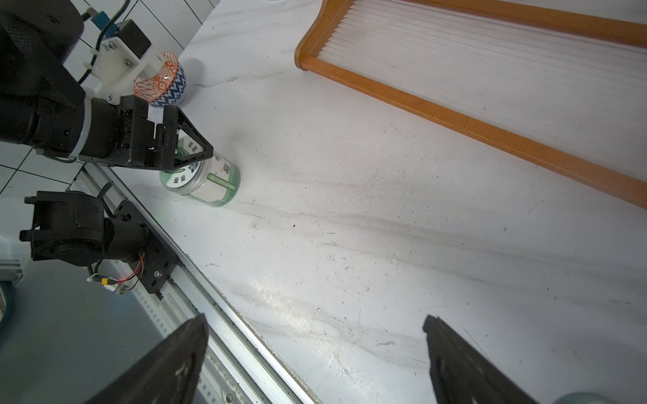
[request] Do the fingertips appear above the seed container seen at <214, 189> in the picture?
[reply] No.
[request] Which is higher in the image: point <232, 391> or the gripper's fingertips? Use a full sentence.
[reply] The gripper's fingertips are higher in the image.
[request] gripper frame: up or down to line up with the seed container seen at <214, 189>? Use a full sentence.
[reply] To aim directly at the seed container seen at <214, 189>, the end effector must shift, in its own frame, down.
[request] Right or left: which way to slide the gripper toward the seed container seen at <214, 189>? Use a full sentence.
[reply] Horizontally, the seed container seen at <214, 189> is offset from the gripper to the left.
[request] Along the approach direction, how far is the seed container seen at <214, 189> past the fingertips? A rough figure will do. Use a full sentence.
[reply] The seed container seen at <214, 189> lies ahead of the gripper tips, along the gripper axis, by 0.26 metres.
